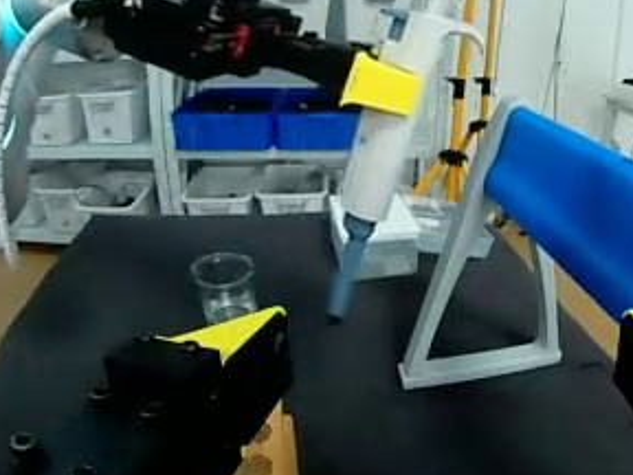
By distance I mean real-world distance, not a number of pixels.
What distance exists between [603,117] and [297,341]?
2.69 m

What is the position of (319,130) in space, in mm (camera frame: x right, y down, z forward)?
(7, -411, 1782)

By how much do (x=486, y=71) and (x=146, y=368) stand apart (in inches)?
82.50

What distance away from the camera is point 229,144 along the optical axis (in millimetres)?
1821

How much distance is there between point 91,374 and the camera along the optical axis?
1.449ft

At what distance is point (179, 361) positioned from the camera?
0.305 feet

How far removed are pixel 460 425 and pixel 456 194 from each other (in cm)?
157.7

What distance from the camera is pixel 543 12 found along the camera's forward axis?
208.2 cm

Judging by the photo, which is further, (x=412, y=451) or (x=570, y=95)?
(x=570, y=95)

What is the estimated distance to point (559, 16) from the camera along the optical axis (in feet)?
6.87

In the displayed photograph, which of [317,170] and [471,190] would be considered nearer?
[471,190]

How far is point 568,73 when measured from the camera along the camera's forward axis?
7.365 feet

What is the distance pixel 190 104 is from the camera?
6.731 feet

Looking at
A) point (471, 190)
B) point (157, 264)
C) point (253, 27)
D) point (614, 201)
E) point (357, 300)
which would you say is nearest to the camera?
point (614, 201)

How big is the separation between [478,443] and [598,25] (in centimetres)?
267.7

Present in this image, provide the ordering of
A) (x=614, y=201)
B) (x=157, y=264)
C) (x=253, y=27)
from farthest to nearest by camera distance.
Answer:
(x=157, y=264) > (x=253, y=27) > (x=614, y=201)

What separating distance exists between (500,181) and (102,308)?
0.49 metres

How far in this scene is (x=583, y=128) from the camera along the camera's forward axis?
2.40m

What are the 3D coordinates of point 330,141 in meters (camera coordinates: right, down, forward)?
(0.052, -0.374, 1.807)

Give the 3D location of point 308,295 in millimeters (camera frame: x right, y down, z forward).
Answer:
(-12, 72, 578)

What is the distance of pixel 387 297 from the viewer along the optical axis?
56.5 centimetres

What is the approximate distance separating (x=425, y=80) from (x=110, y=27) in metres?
0.19

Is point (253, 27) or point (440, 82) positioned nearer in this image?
point (253, 27)
